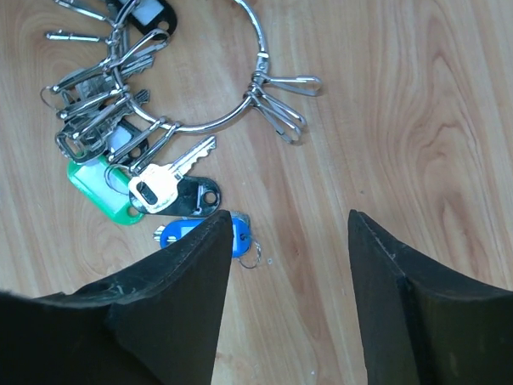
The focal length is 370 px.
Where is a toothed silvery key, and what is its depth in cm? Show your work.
Pixel: (153, 184)
Endpoints: (140, 200), (215, 138)
Apparent span = √((215 − 140)² + (200 − 138)²) = 97 px
True span ≈ 5.2 cm
Distance = focal length × true span ÷ apparent span = 370 × 5.2 ÷ 97 = 19.8 cm
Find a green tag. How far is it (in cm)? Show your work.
Pixel: (86, 174)
Endpoints: (83, 165), (140, 218)
Apparent span = √((140 − 83)² + (218 − 165)²) = 78 px
True span ≈ 4.1 cm
Distance = focal length × true span ÷ apparent span = 370 × 4.1 ÷ 78 = 19.4 cm
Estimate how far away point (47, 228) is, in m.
0.197
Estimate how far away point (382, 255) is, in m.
0.097
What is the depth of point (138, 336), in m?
0.062
